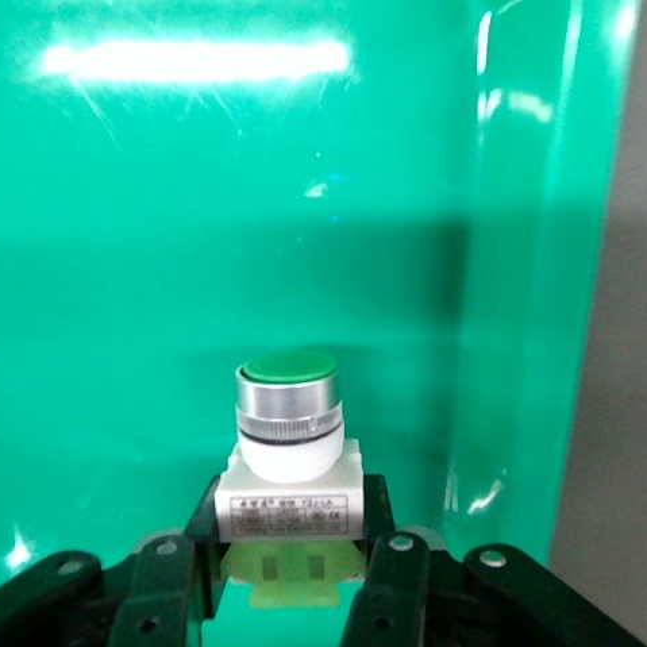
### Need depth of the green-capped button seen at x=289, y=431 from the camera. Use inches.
About 5.2 inches

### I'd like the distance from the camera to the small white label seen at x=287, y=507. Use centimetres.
About 13.2 centimetres

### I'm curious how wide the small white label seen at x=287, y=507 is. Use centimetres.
About 1.0 centimetres

